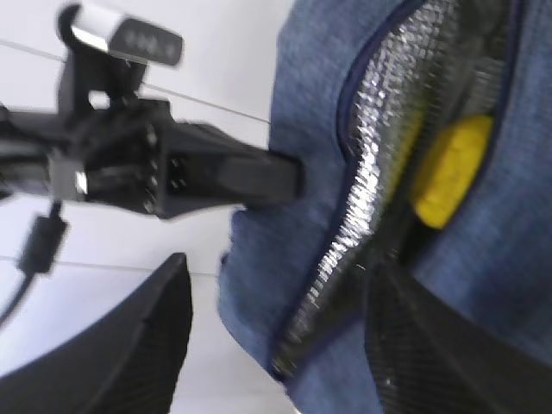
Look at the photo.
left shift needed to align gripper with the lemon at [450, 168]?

No

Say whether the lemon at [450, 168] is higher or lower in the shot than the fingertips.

In the shot, the lemon at [450, 168] appears higher than the fingertips.

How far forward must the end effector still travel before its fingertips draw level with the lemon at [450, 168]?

Around 0.089 m forward.

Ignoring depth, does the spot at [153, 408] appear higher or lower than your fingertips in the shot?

The spot at [153, 408] is lower in the shot.

